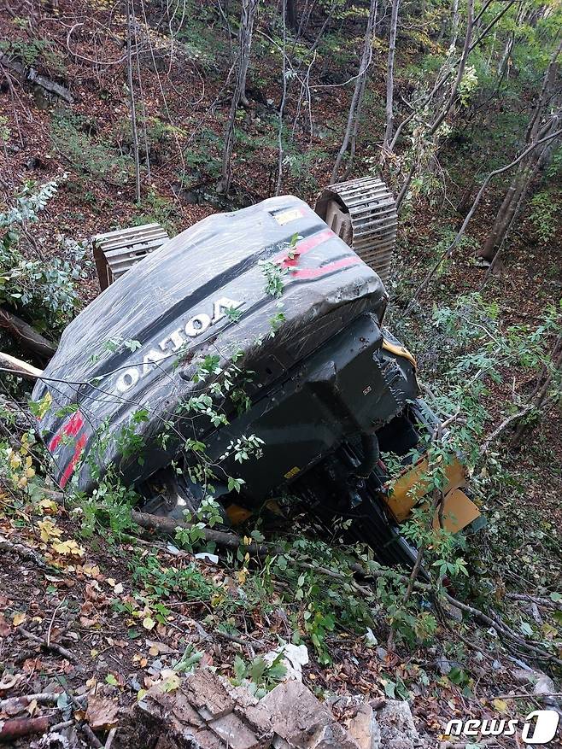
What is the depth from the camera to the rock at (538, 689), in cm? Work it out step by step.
Edge pixels: (519, 668), (560, 709)
Physical size across the view ≈ 38.6 cm
Size in the image = sqrt((560 - 519)^2 + (709 - 668)^2) = 58 px
Focal length ≈ 590 px
Depth = focal length * physical size / size in the image = 590 * 38.6 / 58 = 392.7 cm
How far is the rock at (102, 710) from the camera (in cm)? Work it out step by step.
Edge pixels: (98, 695), (98, 729)
Physical size across the view ≈ 11.6 cm
Size in the image = 729 - 695 = 34 px
Depth = focal length * physical size / size in the image = 590 * 11.6 / 34 = 201.3 cm
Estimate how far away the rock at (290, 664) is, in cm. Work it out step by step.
Edge pixels: (264, 659), (309, 659)
Physical size across the view ≈ 21.5 cm
Size in the image = 309 - 264 = 45 px
Depth = focal length * physical size / size in the image = 590 * 21.5 / 45 = 281.9 cm
